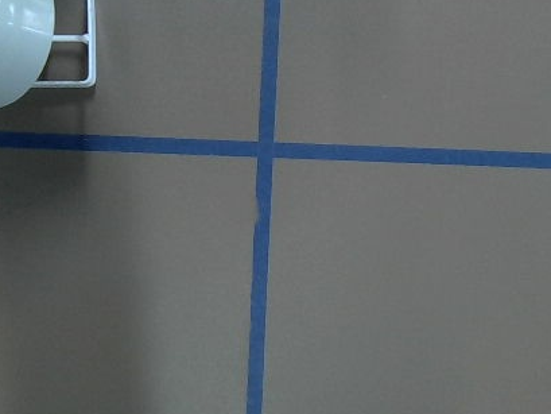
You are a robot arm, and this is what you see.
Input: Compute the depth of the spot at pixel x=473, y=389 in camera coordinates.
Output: Roughly 40.5cm from the viewpoint.
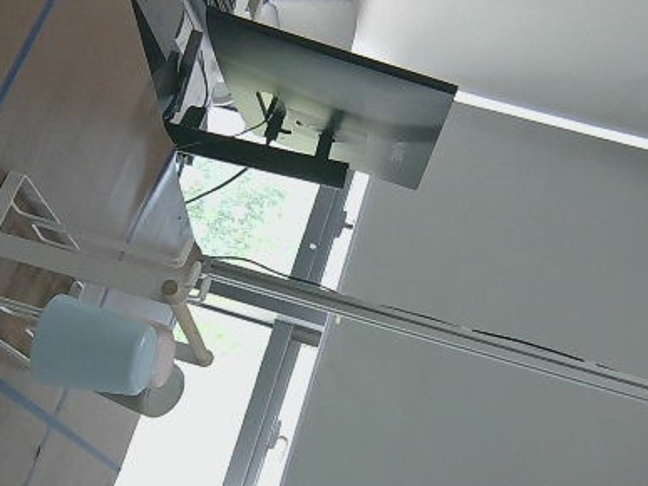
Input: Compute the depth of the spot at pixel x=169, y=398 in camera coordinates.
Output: Roughly 73.3cm from the viewpoint.
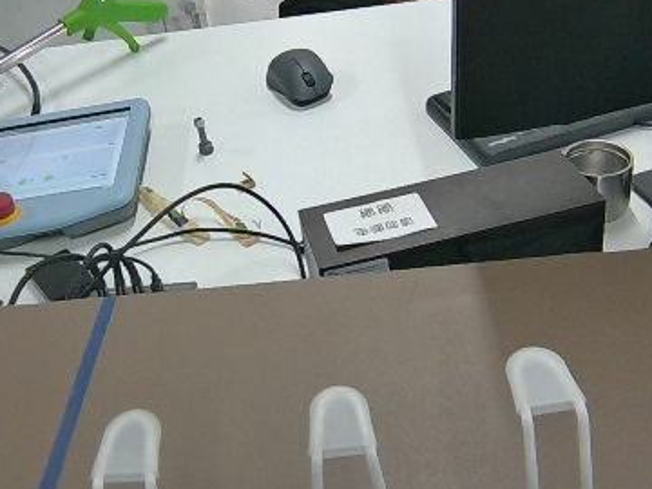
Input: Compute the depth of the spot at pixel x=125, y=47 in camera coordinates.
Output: Roughly 114.9cm from the viewpoint.
